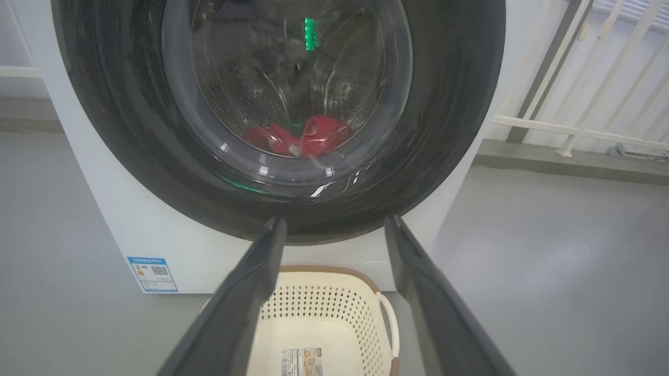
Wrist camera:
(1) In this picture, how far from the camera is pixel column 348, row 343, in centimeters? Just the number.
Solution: 50.9
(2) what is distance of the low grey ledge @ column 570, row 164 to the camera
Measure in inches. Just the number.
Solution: 49.6
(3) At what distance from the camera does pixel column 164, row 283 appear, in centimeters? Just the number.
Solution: 52.3
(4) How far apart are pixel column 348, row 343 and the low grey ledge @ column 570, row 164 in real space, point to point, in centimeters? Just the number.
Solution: 147.4
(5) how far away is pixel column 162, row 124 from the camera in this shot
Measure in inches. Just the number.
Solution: 12.4
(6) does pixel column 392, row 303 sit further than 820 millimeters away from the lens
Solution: No.
